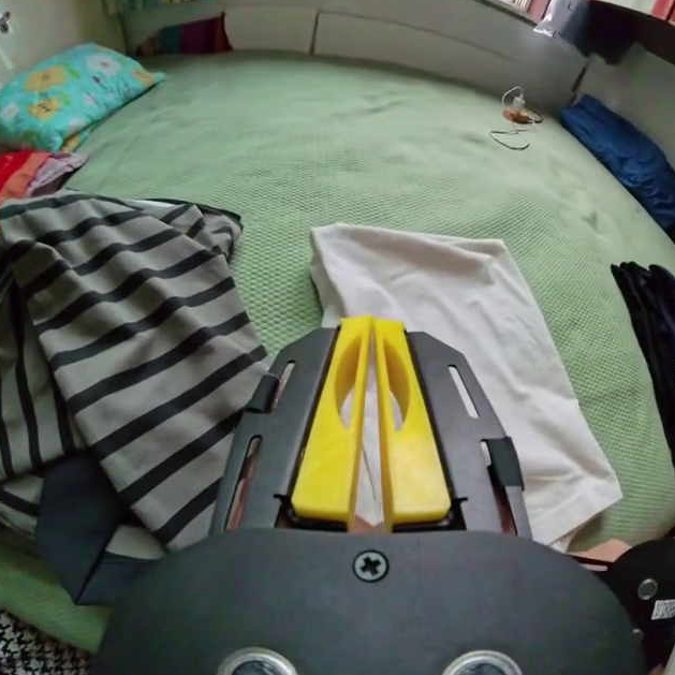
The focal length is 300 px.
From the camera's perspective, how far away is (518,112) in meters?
0.749

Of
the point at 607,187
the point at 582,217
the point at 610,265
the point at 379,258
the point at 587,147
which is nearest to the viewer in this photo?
the point at 379,258

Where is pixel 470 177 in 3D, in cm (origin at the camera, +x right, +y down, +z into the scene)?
(23.8, -29.7, 47.3)

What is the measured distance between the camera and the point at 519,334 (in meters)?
0.299

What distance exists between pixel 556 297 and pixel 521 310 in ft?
0.297

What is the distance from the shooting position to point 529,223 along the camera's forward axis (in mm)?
422

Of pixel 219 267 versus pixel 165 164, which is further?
pixel 165 164

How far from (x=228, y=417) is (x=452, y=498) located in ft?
0.646

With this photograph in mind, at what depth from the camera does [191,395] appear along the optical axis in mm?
217

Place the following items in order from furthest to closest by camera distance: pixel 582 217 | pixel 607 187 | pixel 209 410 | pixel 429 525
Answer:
pixel 607 187
pixel 582 217
pixel 209 410
pixel 429 525

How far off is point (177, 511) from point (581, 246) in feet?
2.178

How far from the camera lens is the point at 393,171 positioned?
1.450 ft

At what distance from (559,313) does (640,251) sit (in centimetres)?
47.5

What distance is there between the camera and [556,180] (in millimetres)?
552

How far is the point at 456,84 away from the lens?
0.896 meters

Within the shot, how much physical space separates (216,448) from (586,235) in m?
0.677

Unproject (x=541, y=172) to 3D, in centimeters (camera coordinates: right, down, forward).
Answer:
(48.8, -41.2, 56.2)

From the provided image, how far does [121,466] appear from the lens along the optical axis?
0.526 feet

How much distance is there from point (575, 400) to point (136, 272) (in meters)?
0.444

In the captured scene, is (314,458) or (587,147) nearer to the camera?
(314,458)

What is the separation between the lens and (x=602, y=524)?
0.203 metres

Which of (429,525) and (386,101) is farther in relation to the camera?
(386,101)

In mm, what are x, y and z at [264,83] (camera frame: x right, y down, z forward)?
(-225, -695, 649)
